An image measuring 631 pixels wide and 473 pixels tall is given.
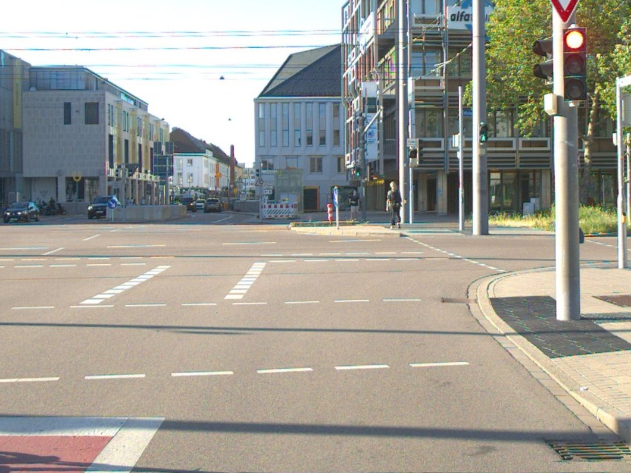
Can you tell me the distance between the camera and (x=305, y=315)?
11672 mm

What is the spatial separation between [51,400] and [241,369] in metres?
1.79

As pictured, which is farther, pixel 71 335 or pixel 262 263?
pixel 262 263

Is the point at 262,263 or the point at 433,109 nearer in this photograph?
the point at 262,263

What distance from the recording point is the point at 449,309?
12382 mm

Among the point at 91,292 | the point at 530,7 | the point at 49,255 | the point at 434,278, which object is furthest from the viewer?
the point at 530,7

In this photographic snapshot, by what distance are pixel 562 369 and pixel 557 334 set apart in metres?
1.90

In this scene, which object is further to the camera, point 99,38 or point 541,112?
point 541,112

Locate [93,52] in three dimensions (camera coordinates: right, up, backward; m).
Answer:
(-8.39, 6.62, -36.46)

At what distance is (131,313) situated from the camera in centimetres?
1183

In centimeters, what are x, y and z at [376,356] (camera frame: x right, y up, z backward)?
(57, -106, -894)

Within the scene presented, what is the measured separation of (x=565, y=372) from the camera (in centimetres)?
813

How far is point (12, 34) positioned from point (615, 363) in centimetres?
2912

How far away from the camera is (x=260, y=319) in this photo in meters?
11.3

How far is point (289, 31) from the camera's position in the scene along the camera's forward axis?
3401 centimetres

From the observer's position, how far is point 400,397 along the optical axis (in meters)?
7.21

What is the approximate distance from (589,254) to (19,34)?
2103 cm

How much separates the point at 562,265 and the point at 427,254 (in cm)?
364

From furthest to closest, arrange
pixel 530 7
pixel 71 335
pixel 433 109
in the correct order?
pixel 433 109 → pixel 530 7 → pixel 71 335

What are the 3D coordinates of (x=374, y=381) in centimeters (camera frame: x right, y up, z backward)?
(47, -110, -775)

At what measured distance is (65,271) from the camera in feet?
61.5

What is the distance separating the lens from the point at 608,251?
23.2 metres

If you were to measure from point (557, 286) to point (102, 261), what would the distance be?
1034 centimetres
